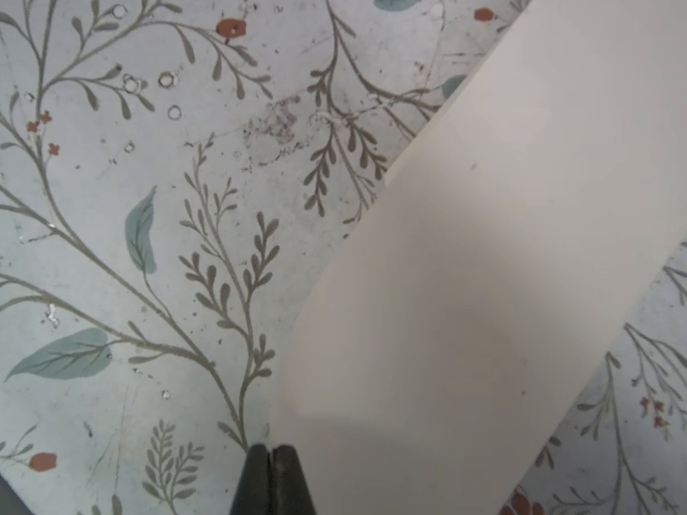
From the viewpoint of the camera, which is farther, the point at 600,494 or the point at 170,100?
the point at 600,494

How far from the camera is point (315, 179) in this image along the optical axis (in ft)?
0.455

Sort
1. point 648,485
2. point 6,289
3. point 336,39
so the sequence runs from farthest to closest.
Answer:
point 648,485, point 336,39, point 6,289

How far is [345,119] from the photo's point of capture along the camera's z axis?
14.3 cm

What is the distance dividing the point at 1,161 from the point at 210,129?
2.86 inches

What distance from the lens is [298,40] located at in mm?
141

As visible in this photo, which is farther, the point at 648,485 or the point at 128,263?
the point at 648,485

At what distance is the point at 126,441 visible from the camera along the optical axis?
0.115 m

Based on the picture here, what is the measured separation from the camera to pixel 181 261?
12.4 cm

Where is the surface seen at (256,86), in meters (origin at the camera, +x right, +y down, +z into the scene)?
(-0.033, -0.060, 0.135)

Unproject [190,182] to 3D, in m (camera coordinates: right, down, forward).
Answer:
(-0.055, -0.025, 0.126)

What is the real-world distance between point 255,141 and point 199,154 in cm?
2.1

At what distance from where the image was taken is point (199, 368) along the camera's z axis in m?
0.123

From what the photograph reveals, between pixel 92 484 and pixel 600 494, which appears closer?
pixel 92 484

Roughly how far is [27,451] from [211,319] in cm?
7.2

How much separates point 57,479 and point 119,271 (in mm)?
67

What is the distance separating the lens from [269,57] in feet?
0.450

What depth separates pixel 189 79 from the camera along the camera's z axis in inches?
5.06

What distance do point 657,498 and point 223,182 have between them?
19.8 centimetres

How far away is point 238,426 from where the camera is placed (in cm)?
12.5

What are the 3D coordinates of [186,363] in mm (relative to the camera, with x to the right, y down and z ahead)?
(-54, 35, 122)

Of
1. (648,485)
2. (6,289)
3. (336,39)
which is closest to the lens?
(6,289)
